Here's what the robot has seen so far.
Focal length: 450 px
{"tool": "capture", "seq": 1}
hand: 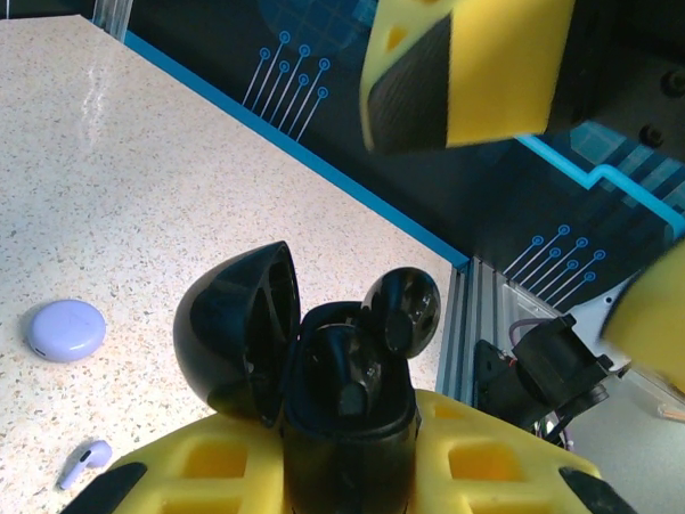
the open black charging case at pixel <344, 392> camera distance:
62mm
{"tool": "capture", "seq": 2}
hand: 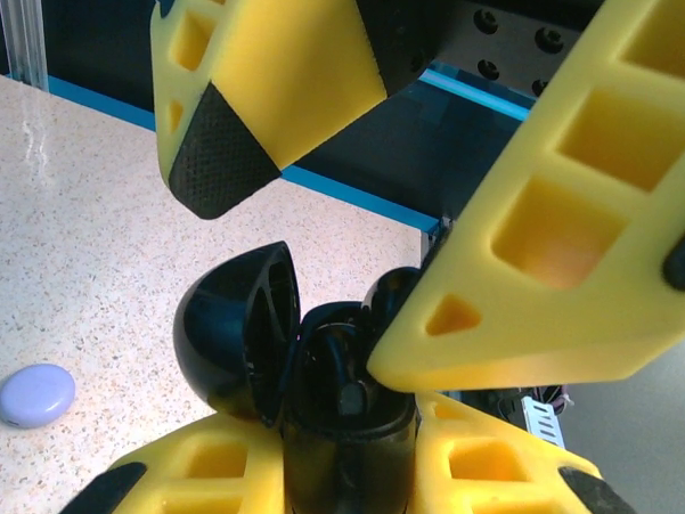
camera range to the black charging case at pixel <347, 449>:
59mm
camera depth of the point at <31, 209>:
490mm
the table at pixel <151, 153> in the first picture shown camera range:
535mm
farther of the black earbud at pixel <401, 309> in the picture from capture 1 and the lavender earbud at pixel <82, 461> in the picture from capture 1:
the lavender earbud
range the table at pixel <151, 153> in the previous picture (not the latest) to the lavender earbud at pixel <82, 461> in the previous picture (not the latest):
369mm
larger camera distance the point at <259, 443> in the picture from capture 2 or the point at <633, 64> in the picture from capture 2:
the point at <259, 443> in the picture from capture 2
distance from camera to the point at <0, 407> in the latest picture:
321mm
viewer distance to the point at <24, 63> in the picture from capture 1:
535mm
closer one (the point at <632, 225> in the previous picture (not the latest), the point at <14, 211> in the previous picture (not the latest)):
the point at <14, 211> in the previous picture (not the latest)
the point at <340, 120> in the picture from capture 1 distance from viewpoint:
723mm
